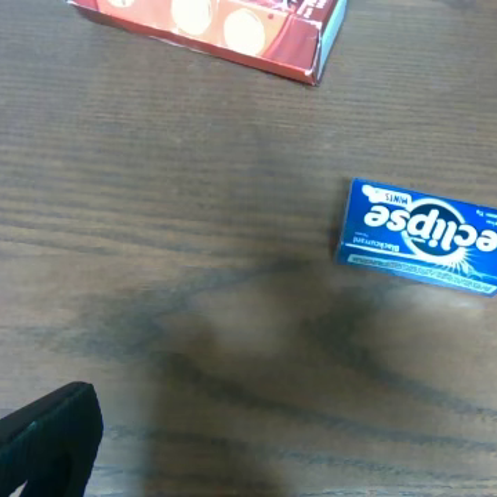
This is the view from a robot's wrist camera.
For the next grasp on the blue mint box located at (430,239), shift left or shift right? right
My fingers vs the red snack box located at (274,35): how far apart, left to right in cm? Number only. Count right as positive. -1.4
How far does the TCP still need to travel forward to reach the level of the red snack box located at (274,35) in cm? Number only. 18.1
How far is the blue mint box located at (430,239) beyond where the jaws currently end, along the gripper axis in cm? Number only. 11.0
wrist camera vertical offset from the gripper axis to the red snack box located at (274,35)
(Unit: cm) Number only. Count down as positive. -7.0
